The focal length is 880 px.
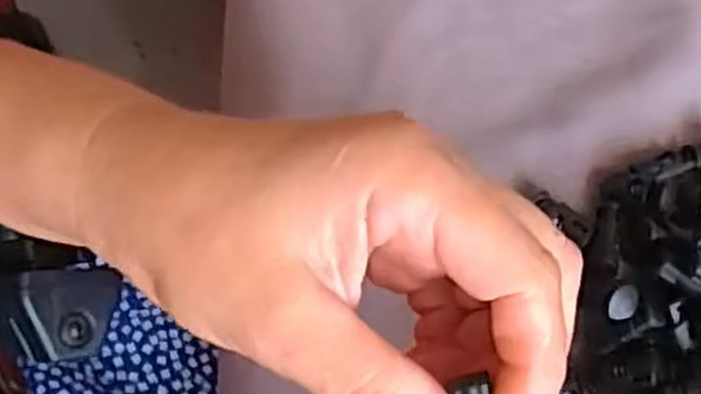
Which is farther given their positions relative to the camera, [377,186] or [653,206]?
[653,206]

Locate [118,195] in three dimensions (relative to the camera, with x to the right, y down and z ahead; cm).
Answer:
(-5.6, 0.0, 22.3)

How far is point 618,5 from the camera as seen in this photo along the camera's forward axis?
371 millimetres

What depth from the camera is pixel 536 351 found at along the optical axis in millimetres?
196

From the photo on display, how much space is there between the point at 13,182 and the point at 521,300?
139 mm

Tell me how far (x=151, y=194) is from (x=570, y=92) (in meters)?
0.196

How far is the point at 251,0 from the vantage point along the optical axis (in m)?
0.400

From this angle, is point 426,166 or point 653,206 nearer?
point 426,166

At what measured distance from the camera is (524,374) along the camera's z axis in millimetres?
198

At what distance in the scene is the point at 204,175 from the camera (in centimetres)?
21.4

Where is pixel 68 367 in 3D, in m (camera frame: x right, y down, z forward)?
(-0.124, 0.076, 0.400)

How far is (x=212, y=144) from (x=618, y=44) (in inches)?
8.20

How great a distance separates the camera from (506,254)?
194 mm

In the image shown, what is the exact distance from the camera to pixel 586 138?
338 millimetres

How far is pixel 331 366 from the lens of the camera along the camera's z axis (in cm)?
20.3

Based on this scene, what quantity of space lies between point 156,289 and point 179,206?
22mm

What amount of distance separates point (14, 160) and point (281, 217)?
80 mm

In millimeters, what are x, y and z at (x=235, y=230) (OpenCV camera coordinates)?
(-26, 8, 206)

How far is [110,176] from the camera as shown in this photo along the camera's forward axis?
0.740 feet

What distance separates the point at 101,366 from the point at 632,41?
0.273 metres
